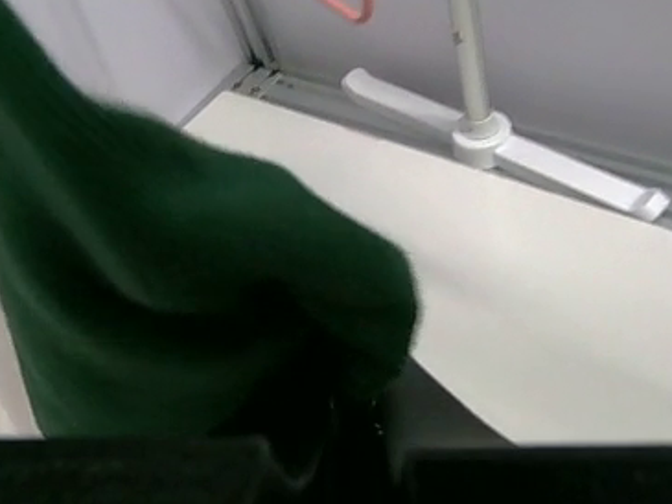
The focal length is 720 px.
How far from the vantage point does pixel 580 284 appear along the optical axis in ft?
1.792

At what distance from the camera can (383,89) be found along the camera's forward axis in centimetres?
75.8

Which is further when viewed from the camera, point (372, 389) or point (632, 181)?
point (632, 181)

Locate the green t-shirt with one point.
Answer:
(139, 282)

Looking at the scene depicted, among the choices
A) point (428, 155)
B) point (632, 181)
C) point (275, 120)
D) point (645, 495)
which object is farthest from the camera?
point (275, 120)

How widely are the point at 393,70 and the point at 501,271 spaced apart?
312 millimetres

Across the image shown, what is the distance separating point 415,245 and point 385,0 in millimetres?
269

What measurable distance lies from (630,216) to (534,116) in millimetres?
173

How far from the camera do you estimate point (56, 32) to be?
0.699 metres

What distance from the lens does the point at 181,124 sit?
2.773 feet

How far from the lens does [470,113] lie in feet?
2.149

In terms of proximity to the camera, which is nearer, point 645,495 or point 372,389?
point 645,495

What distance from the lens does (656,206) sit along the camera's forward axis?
56.7 centimetres

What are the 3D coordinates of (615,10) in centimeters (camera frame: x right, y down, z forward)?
(22.6, -19.5, 56.4)

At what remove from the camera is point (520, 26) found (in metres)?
0.636

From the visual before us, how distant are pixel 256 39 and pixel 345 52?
0.419 ft

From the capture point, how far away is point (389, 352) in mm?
106

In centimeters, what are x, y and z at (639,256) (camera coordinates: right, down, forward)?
(23.6, 0.3, 54.8)
